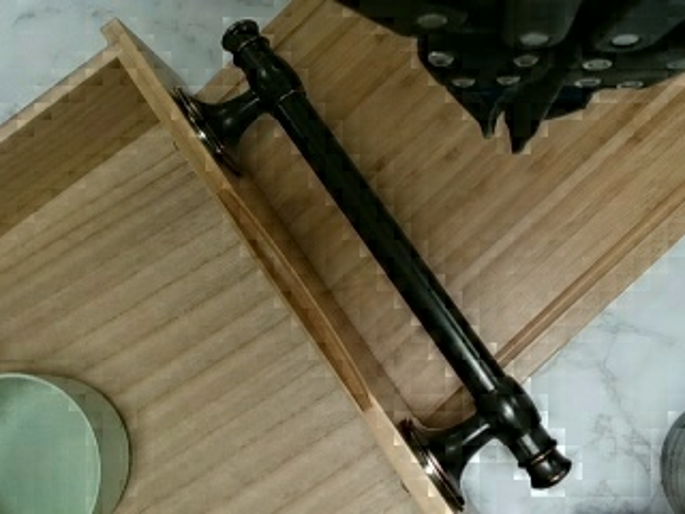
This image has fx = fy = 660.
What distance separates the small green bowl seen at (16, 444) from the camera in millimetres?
Along the camera's viewing axis, the small green bowl seen at (16, 444) is 435 mm out.
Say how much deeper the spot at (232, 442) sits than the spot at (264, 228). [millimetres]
The depth of the spot at (232, 442) exceeds that of the spot at (264, 228) by 62 mm.
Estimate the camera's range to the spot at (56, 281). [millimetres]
Seen from the camera, the spot at (56, 281) lies at a depth of 457 mm.
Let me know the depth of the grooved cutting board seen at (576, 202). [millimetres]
The camera is separated from the grooved cutting board seen at (576, 202) by 423 mm.
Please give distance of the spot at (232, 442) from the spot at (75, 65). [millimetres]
The spot at (75, 65) lies at a distance from the spot at (232, 442) of about 295 mm.
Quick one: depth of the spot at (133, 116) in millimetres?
From the viewpoint of this photo, the spot at (133, 116) is 440 mm away.
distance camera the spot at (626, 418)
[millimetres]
The spot at (626, 418) has a depth from the camera of 419 mm.
